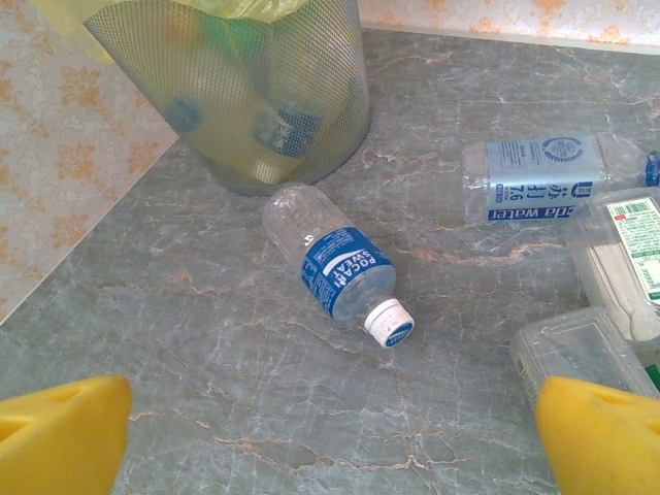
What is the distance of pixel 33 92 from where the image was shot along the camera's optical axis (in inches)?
18.00

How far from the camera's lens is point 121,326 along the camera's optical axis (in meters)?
0.396

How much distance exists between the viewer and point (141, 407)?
34.2 centimetres

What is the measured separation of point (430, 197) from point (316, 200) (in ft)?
0.366

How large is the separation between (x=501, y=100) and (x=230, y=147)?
0.289m

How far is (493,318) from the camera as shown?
0.308m

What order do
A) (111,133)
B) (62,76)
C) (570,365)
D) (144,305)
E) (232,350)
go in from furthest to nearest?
(111,133), (62,76), (144,305), (232,350), (570,365)

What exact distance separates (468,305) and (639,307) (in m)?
0.112

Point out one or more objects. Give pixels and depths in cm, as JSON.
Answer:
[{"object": "blue label", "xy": [340, 268], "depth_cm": 29.2}]

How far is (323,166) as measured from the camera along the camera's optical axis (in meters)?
0.421

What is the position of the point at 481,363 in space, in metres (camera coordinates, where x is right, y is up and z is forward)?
(0.107, -0.087, 0.292)

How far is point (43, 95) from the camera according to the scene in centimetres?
46.7

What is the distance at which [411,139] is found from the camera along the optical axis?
0.431 m

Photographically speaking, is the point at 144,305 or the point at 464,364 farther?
the point at 144,305

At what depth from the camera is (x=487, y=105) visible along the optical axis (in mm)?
431

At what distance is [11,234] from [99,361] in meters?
0.236

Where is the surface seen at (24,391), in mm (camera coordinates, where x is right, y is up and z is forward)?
(-297, -141, 383)

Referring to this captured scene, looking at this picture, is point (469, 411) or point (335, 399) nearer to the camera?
point (469, 411)
